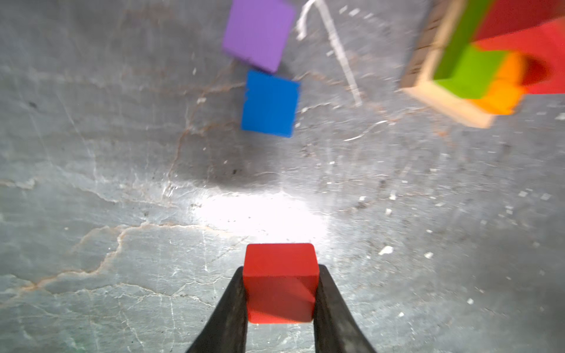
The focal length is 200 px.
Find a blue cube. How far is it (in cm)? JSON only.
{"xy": [270, 103], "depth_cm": 10.8}
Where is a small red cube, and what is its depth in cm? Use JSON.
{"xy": [279, 260], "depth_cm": 8.2}
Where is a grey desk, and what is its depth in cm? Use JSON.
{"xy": [122, 184], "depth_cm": 11.9}
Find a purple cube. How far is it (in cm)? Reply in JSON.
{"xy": [258, 33], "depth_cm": 9.8}
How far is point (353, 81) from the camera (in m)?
0.130
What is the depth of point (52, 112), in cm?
10.2
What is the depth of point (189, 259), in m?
0.142
